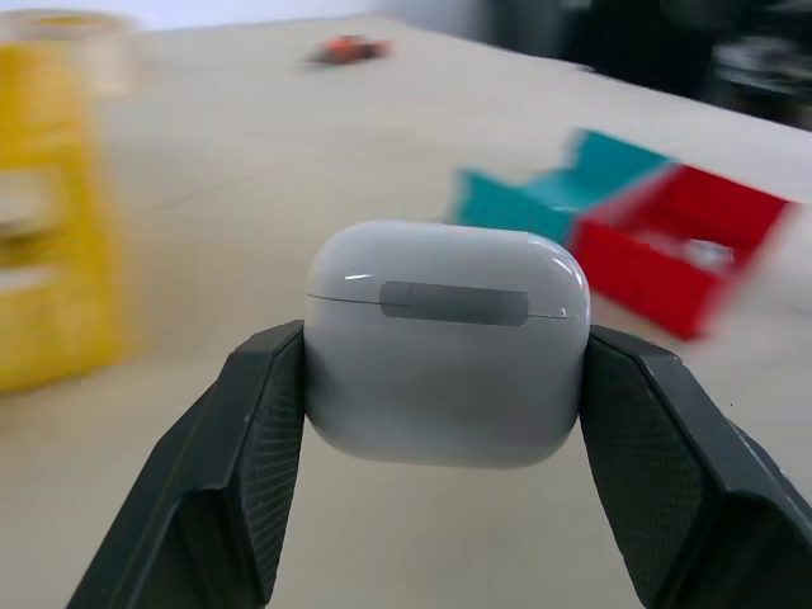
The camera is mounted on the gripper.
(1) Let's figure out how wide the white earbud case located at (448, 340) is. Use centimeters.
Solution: 4.8 centimeters
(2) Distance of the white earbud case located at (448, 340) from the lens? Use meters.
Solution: 0.085 meters
